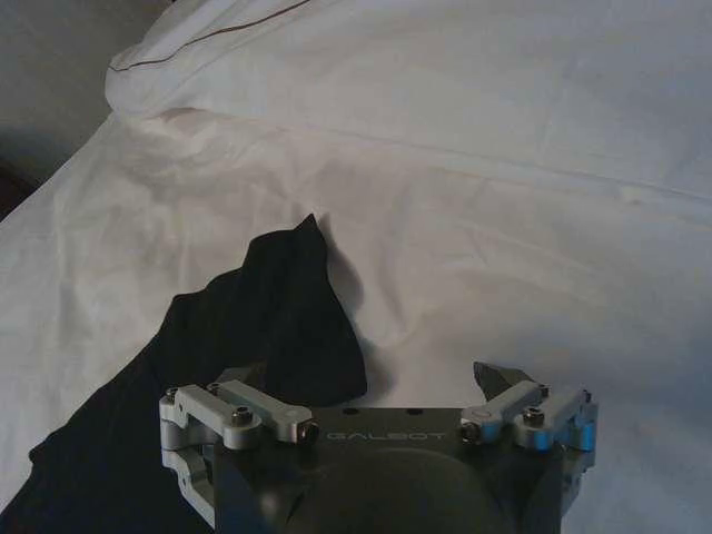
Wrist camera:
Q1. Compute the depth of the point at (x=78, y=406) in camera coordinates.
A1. 44.5 cm

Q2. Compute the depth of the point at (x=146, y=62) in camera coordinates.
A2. 85.2 cm

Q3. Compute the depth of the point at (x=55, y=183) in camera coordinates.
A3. 119.4 cm

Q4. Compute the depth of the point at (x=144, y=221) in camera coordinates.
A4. 58.3 cm

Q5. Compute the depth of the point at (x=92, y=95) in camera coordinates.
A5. 293.2 cm

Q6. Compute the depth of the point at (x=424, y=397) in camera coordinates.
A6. 23.7 cm

